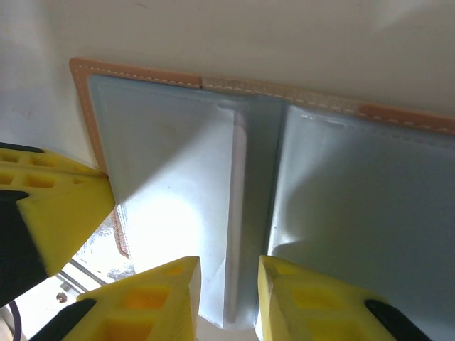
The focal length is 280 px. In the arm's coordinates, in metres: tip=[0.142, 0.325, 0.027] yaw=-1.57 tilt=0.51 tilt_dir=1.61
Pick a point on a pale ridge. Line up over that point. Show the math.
Pale ridge: pixel (238, 206)
Where the gripper would land: (234, 263)
Error right in the picture ≈ 0.000 m
Error up in the picture ≈ 0.024 m
Picture right, in the arm's axes = (cos(yaw), sin(yaw)) = (cos(-1.57), sin(-1.57)) = (0.001, -1.000)
Picture up, in the arm's axes = (-sin(yaw), cos(yaw)) = (1.000, 0.001)
Move = error right × picture right + error up × picture up = 0.000 × (0.001, -1.000) + 0.024 × (1.000, 0.001) = (0.024, 0.000) m
New position = tip + move = (0.142, 0.325) + (0.024, 0.000) = (0.166, 0.325) m
Distance to move = √(0.024² + 0.000²) = 0.024 m
Lined up to begin with (within 0.02 m)? 0.024 ≥ 0.02, so no
